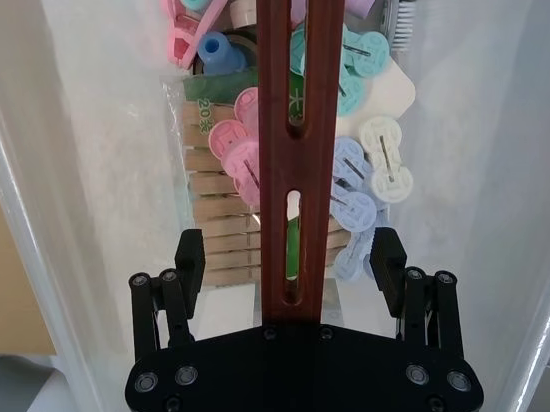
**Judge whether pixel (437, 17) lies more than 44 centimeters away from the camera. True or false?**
False

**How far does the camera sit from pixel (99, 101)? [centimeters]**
24.6 centimeters

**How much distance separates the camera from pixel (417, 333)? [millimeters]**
135 millimeters

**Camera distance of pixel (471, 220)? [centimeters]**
29.2 centimeters

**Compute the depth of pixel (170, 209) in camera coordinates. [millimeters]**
287 millimeters

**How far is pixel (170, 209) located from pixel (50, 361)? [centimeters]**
36.9 centimeters

